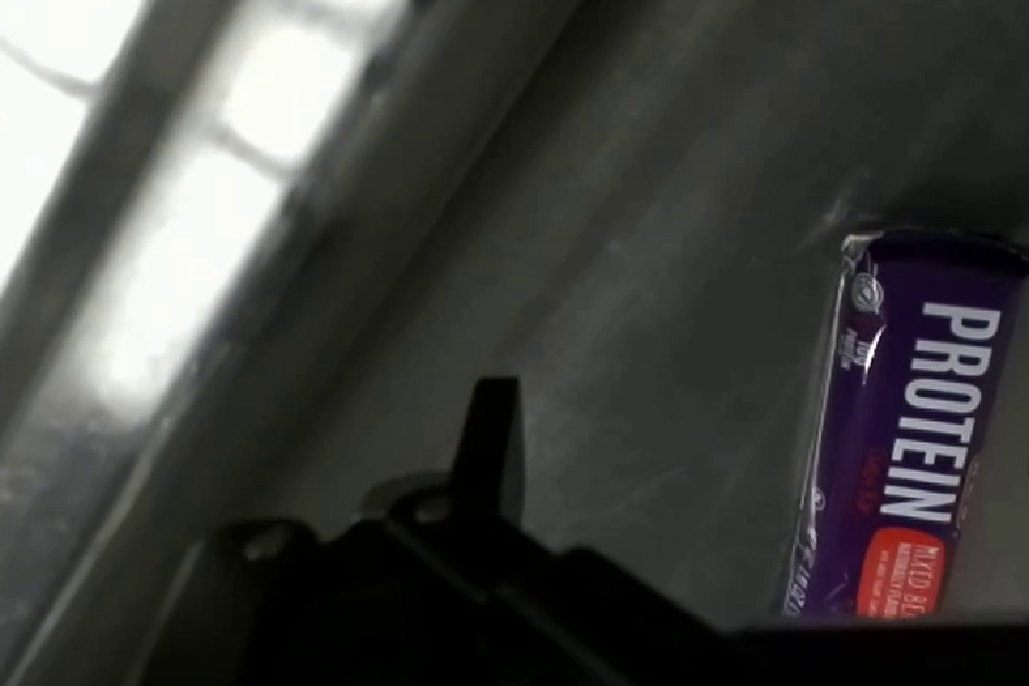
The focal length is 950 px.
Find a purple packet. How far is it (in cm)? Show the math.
Pixel: (930, 282)
Edges: (817, 414), (984, 441)
Size in pixels = √((984 - 817)² + (441 - 414)²) = 169 px
Physical size ≈ 3.9 cm
Distance from the camera = focal length · physical size / size in pixels = 950 · 3.9 / 169 = 21.9 cm
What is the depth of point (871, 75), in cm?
21.6
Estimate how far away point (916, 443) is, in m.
0.229
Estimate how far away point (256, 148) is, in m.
0.106
